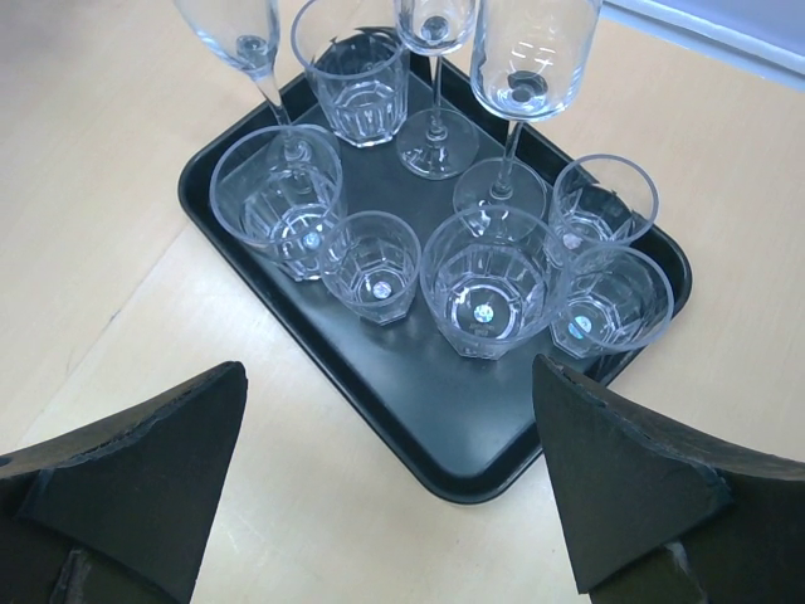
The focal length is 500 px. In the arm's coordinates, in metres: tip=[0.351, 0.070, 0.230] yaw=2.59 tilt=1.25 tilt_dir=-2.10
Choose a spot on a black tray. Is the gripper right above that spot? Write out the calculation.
Black tray: pixel (454, 415)
Where the gripper would land: (416, 443)
Offset right in the image ≈ 0.027 m
Offset up in the image ≈ 0.018 m
Image right, in the arm's axes = (cos(yaw), sin(yaw)) = (cos(2.59), sin(2.59)) = (-0.852, 0.524)
Image up, in the arm's axes = (-sin(yaw), cos(yaw)) = (-0.524, -0.852)
Move = offset right × image right + offset up × image up = 0.027 × (-0.852, 0.524) + 0.018 × (-0.524, -0.852) = (-0.032, -0.001) m
Goal = tip + move = (0.351, 0.070) + (-0.032, -0.001) = (0.319, 0.069) m
Distance to move = √((-0.032)² + (-0.001)²) = 0.032 m
Lined up (within 0.02 m)? 0.032 ≥ 0.02, so no
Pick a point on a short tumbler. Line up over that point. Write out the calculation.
Short tumbler: pixel (493, 283)
Where the gripper would land: (416, 443)
Offset right in the image ≈ 0.059 m
Offset up in the image ≈ 0.112 m
Image right, in the arm's axes = (cos(yaw), sin(yaw)) = (cos(2.59), sin(2.59)) = (-0.852, 0.524)
Image up, in the arm's axes = (-sin(yaw), cos(yaw)) = (-0.524, -0.852)
Move = offset right × image right + offset up × image up = 0.059 × (-0.852, 0.524) + 0.112 × (-0.524, -0.852) = (-0.109, -0.065) m
Goal = tip + move = (0.351, 0.070) + (-0.109, -0.065) = (0.242, 0.005) m
Distance to move = √((-0.109)² + (-0.065)²) = 0.127 m
Lined up before moving (within 0.02 m)? 0.127 ≥ 0.02, so no
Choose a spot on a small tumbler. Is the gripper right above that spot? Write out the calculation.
Small tumbler: pixel (370, 257)
Where the gripper would land: (416, 443)
Offset right in the image ≈ -0.033 m
Offset up in the image ≈ 0.135 m
Image right, in the arm's axes = (cos(yaw), sin(yaw)) = (cos(2.59), sin(2.59)) = (-0.852, 0.524)
Image up, in the arm's axes = (-sin(yaw), cos(yaw)) = (-0.524, -0.852)
Move = offset right × image right + offset up × image up = -0.033 × (-0.852, 0.524) + 0.135 × (-0.524, -0.852) = (-0.043, -0.132) m
Goal = tip + move = (0.351, 0.070) + (-0.043, -0.132) = (0.308, -0.062) m
Distance to move = √((-0.043)² + (-0.132)²) = 0.139 m
Lined up (within 0.02 m)? 0.139 ≥ 0.02, so no
